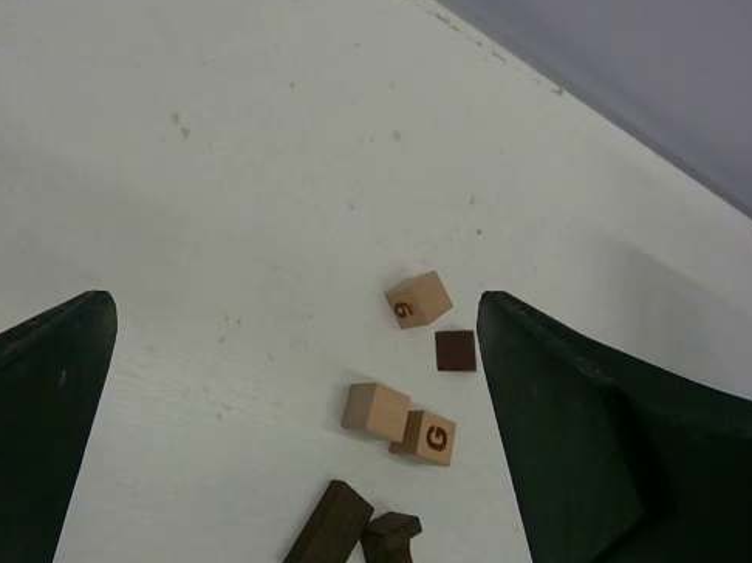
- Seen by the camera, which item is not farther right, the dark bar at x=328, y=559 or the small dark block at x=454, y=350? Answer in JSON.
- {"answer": "the dark bar"}
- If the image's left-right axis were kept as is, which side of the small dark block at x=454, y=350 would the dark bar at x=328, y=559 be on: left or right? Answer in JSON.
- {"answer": "left"}
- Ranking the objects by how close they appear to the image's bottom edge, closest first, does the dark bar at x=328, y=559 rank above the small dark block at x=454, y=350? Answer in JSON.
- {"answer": "yes"}
